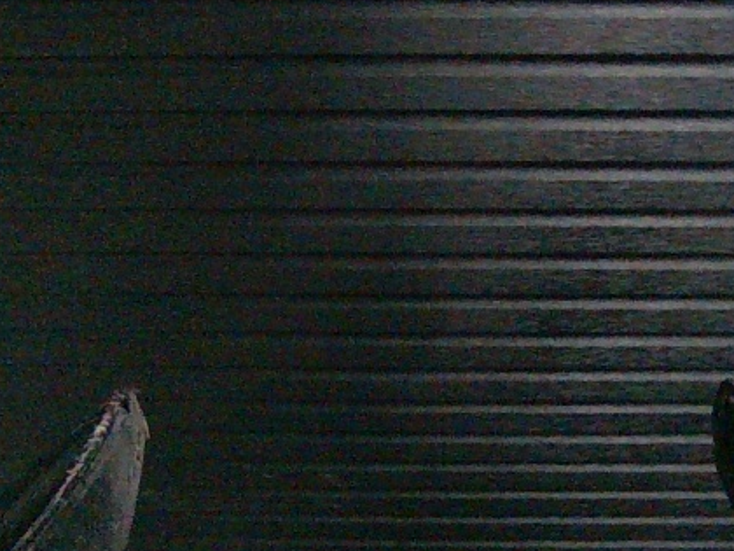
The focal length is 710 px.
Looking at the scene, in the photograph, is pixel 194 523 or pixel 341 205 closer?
pixel 341 205

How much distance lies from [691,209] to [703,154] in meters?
0.026

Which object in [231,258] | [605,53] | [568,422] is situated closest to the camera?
[605,53]

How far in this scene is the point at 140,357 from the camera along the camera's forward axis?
0.347 m

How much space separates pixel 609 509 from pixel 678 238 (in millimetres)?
178

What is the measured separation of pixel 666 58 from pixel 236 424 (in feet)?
0.891

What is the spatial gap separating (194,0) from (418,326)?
6.97 inches

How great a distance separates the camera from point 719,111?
284mm

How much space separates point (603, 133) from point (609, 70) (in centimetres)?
2.6

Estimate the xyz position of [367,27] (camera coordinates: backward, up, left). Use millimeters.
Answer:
(-261, 95, 0)

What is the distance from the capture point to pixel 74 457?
8.3 cm

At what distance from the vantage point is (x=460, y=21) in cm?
26.2

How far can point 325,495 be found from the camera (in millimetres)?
403

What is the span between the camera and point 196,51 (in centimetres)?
26.7

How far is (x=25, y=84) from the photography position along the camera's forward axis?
27.3cm

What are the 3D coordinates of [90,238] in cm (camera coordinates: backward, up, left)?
(-31.1, 1.7, 12.5)

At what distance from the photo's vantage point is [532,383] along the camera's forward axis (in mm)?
361

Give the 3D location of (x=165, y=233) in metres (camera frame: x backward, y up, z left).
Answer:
(-0.312, 0.019, 0.091)

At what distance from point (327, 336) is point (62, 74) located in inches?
6.57

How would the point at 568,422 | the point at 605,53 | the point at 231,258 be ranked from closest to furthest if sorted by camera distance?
the point at 605,53, the point at 231,258, the point at 568,422

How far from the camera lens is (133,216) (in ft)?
1.005

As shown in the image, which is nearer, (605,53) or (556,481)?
(605,53)

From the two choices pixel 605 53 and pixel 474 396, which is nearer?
pixel 605 53
